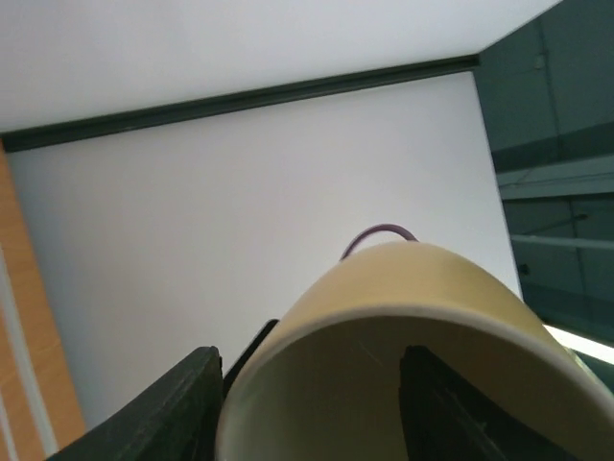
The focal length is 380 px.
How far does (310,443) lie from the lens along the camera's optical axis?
0.130 m

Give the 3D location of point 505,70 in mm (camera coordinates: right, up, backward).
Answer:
(1339, 1070, -2472)

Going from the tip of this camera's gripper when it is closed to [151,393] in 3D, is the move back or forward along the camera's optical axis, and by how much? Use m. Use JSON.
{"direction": "back", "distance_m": 0.028}

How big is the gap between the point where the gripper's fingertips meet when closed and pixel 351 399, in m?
0.059

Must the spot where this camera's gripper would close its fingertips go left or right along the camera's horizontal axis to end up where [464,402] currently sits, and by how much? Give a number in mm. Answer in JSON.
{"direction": "right", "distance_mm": 26}

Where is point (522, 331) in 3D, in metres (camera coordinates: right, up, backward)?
(0.038, -0.017, -0.064)

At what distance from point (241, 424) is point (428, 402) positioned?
49mm

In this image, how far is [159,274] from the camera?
73.2cm

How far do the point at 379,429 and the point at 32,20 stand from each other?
1.554 feet

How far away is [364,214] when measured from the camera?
806 millimetres

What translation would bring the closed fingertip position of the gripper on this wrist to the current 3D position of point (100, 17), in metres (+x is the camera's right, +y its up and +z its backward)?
(-0.216, 0.260, -0.296)

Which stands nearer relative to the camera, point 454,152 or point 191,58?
point 191,58

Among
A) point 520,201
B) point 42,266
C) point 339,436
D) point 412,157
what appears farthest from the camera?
point 520,201

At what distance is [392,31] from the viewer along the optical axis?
59.5cm

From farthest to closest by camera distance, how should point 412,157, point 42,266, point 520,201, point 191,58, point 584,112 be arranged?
1. point 520,201
2. point 584,112
3. point 412,157
4. point 42,266
5. point 191,58

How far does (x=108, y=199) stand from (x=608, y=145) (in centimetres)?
242.6

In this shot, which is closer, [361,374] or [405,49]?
[361,374]

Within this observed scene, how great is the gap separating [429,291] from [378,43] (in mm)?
660

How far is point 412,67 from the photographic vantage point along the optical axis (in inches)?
31.56

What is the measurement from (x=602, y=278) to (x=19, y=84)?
9.915ft

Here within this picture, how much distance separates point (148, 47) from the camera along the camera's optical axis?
1.563ft

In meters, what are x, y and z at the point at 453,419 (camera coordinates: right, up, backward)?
(0.025, -0.031, -0.063)

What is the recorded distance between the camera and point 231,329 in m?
0.762

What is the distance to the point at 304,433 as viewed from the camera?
5.20 inches

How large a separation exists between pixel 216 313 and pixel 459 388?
0.729m

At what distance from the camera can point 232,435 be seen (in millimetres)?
90
